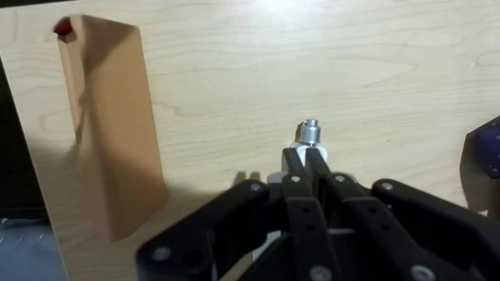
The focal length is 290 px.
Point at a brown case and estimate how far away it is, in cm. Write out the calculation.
Pixel: (99, 42)
Endpoints: (94, 17), (132, 232)
Size in the image = √((132 − 94)² + (232 − 17)²) = 218 px
Real size ≈ 15.7 cm
Depth = focal length × real size / size in the image = 290 × 15.7 / 218 = 20.9 cm
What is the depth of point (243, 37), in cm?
25.1
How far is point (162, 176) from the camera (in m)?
0.271
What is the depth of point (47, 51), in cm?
23.9
